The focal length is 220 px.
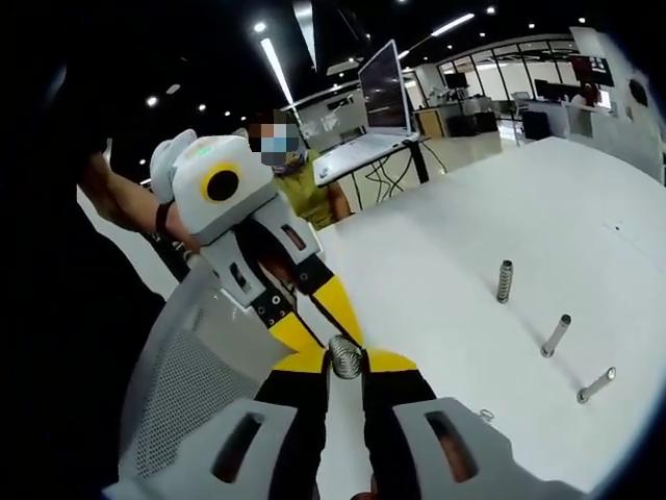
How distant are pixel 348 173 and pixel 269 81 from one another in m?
5.20

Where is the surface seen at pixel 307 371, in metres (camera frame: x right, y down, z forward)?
(-0.015, 0.051, 0.087)

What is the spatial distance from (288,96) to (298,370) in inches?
245.26

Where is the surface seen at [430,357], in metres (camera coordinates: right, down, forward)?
(0.094, 0.110, 0.205)

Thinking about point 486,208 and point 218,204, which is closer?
point 218,204

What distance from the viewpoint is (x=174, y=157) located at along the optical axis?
0.11 metres

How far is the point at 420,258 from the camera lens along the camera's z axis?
13.29 inches

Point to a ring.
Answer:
[344, 355]

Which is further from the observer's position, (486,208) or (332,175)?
(332,175)

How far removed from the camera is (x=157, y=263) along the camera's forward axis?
1.63m

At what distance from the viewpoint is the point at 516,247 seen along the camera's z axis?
260mm

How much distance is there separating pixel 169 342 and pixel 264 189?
8.21 inches

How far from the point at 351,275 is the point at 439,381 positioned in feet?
0.76

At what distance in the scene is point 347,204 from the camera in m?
1.14

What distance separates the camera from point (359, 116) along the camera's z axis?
16.203 feet

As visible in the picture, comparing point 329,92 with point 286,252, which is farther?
point 329,92

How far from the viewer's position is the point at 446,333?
0.715 ft

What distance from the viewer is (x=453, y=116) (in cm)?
368.2
